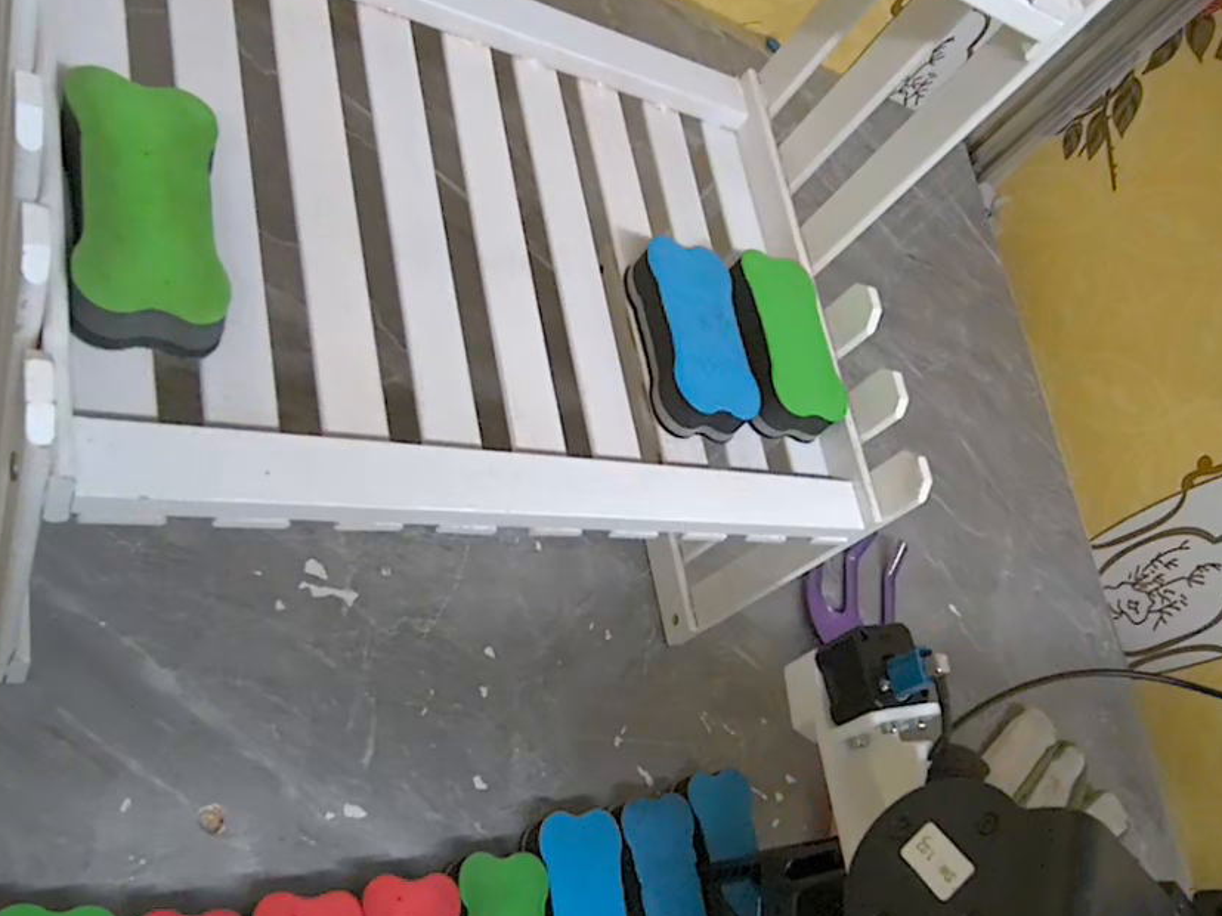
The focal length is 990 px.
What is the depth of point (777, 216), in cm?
43.5
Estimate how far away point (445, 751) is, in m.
0.42
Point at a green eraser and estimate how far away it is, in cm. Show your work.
Position in the image: (151, 291)
Edges: (139, 84), (152, 345)
Size in pixels = √((152 − 139)² + (345 − 84)²) = 261 px
True size ≈ 7.1 cm
Distance from the camera = focal length × true size ÷ size in pixels = 990 × 7.1 ÷ 261 = 26.9 cm
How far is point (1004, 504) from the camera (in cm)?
72.5
